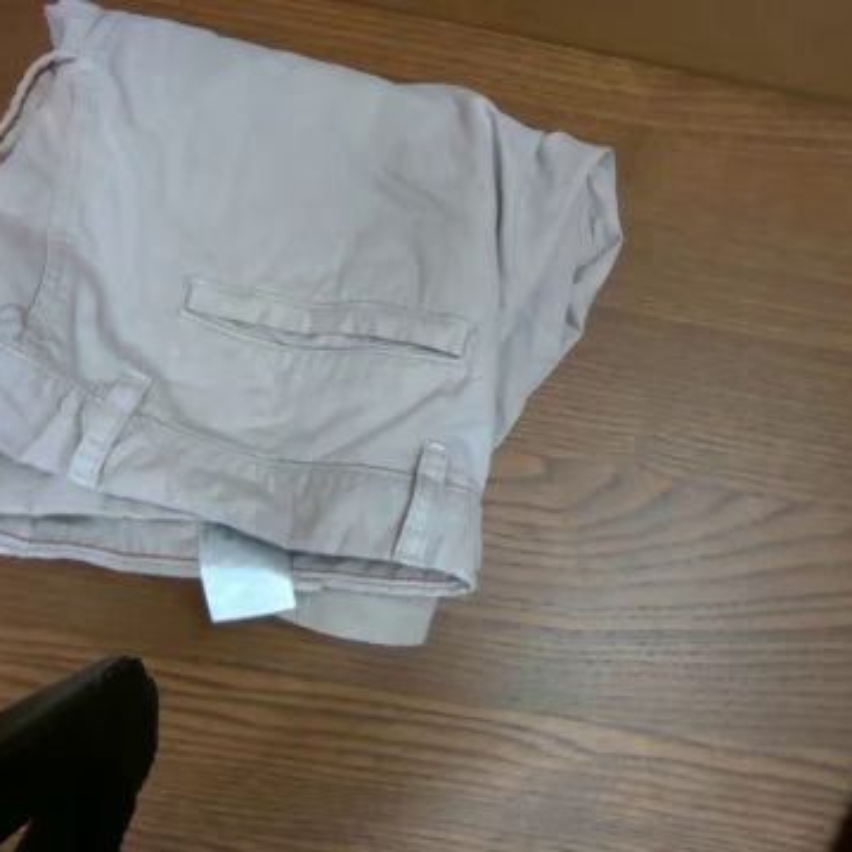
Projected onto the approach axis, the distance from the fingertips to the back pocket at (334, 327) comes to 265 mm.
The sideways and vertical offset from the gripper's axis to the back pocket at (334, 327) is 86 mm to the left and 41 mm down.
